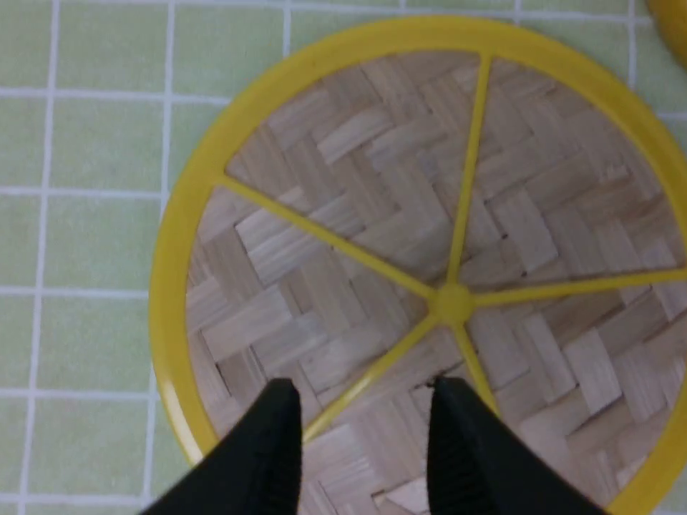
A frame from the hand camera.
The 3D distance between the spot at (507, 243) and the spot at (605, 236) comes to 3.8 centimeters.
The straight-line distance between the spot at (411, 482) and the spot at (274, 227) is 10.6 centimeters.
The z-distance from the camera to the spot at (411, 482) is 23.3 centimeters.
The spot at (401, 159) has a depth from the camera of 24.3 centimeters.
The spot at (378, 453) appears at a camera distance of 23.5 centimeters.
The spot at (374, 403) sits 23.4 centimeters from the camera.
